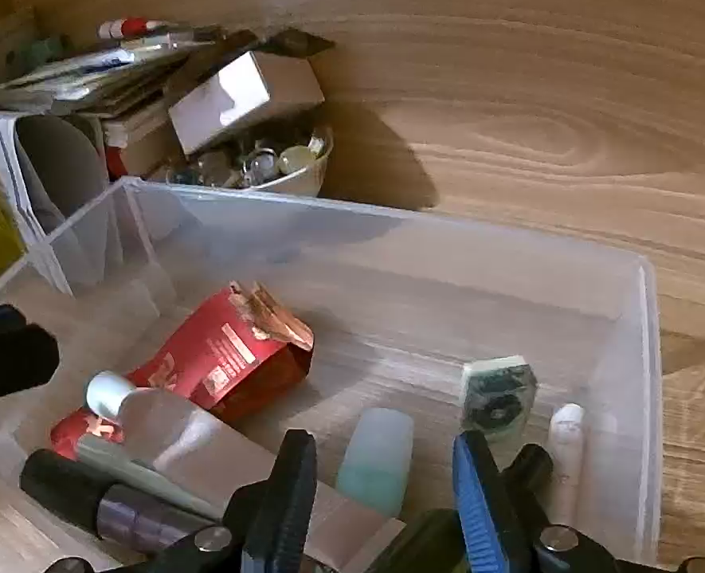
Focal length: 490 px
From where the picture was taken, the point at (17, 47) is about 34.0 centimetres away.
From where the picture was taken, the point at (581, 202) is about 29.1 centimetres away.
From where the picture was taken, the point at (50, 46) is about 35.7 centimetres away.
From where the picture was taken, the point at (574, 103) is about 25.6 centimetres away.
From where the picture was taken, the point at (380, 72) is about 29.6 centimetres away.
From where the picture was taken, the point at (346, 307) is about 23.4 centimetres away.
